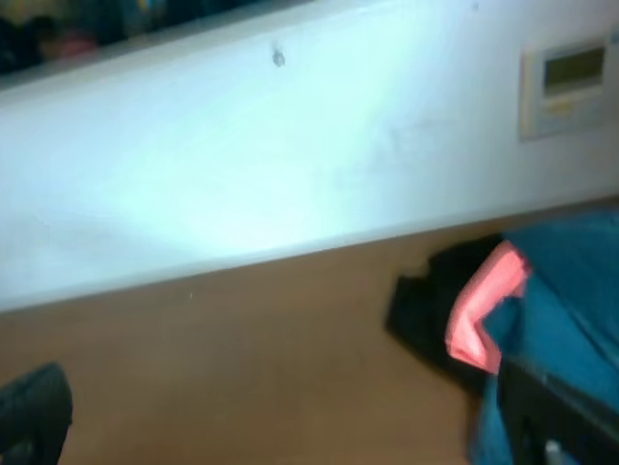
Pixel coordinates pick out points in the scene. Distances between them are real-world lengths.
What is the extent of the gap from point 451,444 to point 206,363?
31.6 centimetres

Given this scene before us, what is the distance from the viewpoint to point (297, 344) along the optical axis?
568 millimetres

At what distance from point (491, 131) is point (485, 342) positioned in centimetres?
37.3

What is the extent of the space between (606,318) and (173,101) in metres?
0.597

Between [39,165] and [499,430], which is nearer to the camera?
[499,430]

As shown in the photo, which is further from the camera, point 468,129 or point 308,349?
point 468,129

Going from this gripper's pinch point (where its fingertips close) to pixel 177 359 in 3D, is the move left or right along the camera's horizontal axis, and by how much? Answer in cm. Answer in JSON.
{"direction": "left", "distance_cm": 18.0}

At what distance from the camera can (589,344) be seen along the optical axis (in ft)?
1.311

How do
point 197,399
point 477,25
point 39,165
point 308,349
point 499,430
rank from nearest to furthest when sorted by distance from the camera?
point 499,430 → point 197,399 → point 308,349 → point 477,25 → point 39,165

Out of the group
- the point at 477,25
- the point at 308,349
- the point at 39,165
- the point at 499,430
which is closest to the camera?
the point at 499,430

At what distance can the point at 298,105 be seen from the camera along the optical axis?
644mm

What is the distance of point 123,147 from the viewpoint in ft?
2.151

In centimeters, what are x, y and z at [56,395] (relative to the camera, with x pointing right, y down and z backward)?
(-5.4, 3.5, -8.4)

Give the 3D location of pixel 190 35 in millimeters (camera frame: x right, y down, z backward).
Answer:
(-173, -285, -590)

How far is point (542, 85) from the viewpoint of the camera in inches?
25.68

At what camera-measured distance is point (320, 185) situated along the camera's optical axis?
0.708 meters

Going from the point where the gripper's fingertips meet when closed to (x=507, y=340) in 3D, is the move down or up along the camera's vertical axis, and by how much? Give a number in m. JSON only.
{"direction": "down", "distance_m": 0.070}

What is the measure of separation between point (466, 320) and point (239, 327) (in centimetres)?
31.5

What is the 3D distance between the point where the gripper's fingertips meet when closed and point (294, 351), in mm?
479

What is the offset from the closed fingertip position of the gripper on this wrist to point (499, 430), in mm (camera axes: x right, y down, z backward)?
(179, 144, -298)

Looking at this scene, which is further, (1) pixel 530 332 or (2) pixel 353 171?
(2) pixel 353 171

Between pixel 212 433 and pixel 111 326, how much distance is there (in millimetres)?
318

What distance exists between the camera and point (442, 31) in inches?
24.02

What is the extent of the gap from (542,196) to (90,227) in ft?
2.576

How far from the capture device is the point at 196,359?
0.577 meters

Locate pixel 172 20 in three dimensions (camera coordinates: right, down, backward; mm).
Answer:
(-210, -325, -619)

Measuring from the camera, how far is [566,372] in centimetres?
38.9
